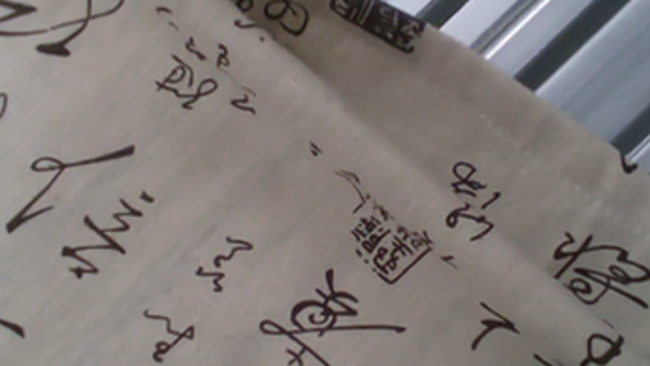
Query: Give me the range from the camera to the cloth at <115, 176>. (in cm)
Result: 29.8 centimeters
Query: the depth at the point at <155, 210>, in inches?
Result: 11.7 inches
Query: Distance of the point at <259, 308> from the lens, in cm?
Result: 29.2 centimeters
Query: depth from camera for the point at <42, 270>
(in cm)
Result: 29.5 centimeters
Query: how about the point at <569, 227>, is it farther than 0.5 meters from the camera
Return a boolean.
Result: false
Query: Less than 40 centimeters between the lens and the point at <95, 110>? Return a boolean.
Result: true
